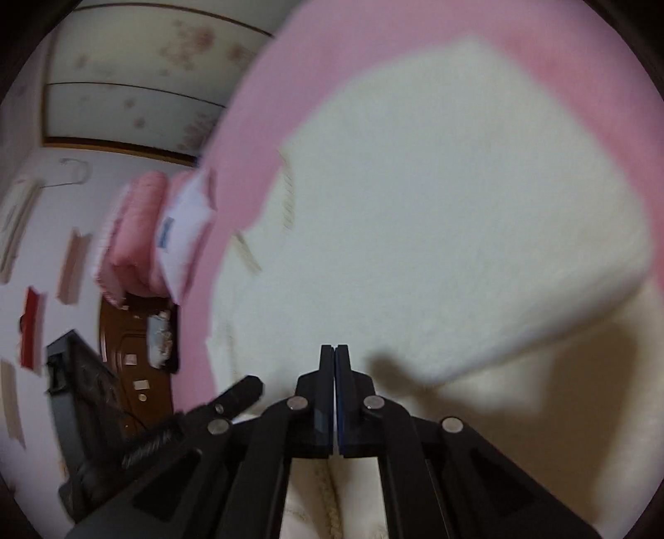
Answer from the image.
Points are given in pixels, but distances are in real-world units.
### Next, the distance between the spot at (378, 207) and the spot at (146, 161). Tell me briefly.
Around 2408 millimetres.

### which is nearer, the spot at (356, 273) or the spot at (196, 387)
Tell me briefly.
The spot at (356, 273) sits closer.

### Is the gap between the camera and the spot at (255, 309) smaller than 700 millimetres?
yes

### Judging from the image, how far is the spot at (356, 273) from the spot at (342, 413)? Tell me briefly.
116 millimetres or so.

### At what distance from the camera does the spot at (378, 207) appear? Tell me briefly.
I'd say 174 millimetres.

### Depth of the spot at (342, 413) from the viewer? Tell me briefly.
Its depth is about 82 millimetres.

